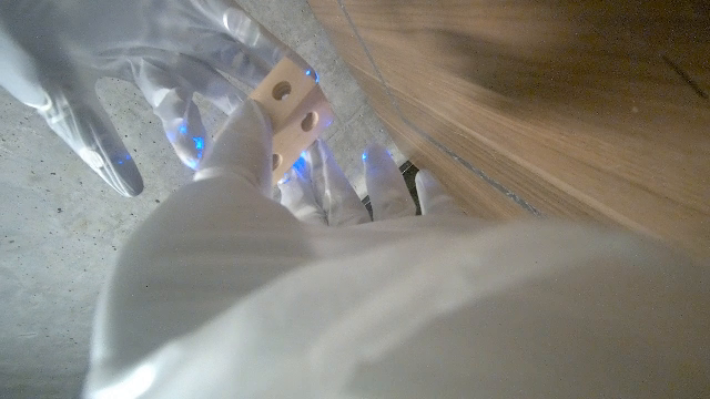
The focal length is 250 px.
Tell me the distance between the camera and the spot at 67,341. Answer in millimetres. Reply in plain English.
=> Depth: 817 mm.
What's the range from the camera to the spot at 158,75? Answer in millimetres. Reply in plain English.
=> It's about 165 mm away.
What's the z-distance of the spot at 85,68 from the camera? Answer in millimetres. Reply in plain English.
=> I'd say 151 mm.
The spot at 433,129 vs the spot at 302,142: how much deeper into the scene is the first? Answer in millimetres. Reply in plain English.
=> 245 mm farther.
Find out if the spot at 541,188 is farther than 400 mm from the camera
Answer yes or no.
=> no
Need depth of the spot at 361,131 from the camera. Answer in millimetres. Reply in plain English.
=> Around 760 mm.
